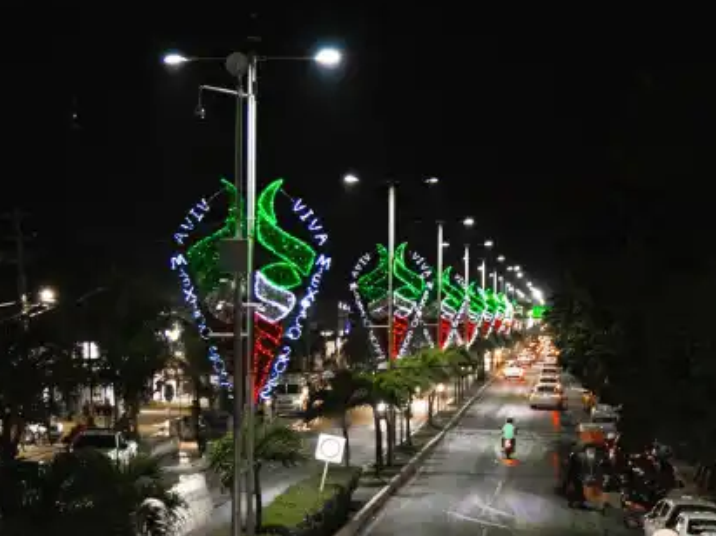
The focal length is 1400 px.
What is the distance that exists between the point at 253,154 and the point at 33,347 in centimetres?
1754

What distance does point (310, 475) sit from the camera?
43.9 m

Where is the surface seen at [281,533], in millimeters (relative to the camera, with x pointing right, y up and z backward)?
(-1371, -4752, -24897)

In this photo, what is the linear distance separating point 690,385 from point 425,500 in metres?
11.3

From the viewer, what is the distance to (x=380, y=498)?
125 ft

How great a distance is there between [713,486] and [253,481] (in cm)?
1604

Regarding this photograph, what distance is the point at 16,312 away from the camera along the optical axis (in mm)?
43868

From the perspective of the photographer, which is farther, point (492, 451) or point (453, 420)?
point (453, 420)

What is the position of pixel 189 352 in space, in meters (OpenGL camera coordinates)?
(-7.46, -3.73, -61.58)

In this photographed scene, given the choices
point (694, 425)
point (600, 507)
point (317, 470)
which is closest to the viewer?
point (694, 425)

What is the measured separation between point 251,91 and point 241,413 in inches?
208

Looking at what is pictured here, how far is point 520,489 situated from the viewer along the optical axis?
4186 centimetres

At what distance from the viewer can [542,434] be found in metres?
63.9

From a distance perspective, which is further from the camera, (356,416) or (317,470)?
(356,416)

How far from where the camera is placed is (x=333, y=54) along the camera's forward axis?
72.7 ft

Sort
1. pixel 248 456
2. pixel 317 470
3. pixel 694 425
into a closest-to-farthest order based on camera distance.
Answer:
1. pixel 248 456
2. pixel 694 425
3. pixel 317 470

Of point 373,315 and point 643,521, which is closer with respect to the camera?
point 643,521

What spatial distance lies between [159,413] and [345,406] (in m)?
36.0

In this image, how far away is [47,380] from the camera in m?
38.8

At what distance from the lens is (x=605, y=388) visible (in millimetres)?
37302

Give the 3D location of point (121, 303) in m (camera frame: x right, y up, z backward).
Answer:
(-9.76, -1.47, -57.50)

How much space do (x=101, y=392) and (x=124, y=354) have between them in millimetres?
17177

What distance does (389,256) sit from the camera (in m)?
48.0
